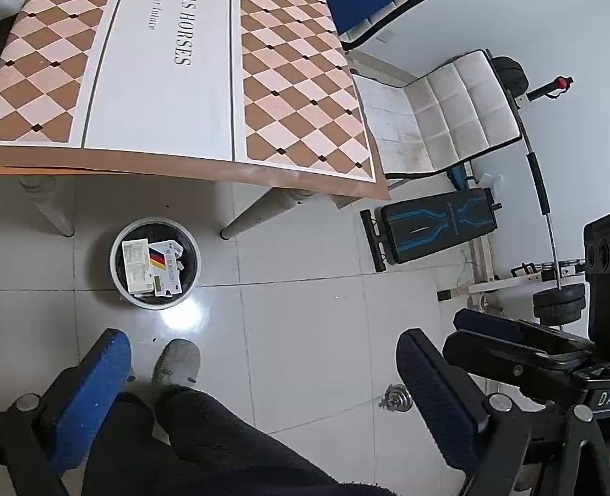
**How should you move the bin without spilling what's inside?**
Grip the rim and keep it upright

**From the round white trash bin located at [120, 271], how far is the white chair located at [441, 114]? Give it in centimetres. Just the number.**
125.5

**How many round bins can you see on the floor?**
Just one

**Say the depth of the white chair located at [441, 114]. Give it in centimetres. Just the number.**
119.2

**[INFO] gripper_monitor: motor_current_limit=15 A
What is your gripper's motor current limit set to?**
15 A

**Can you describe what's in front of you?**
I'm looking down at a tiled floor where a person stands near a table with a checkered cover, with a bin underneath and pale seating and exercise gear off to the right.

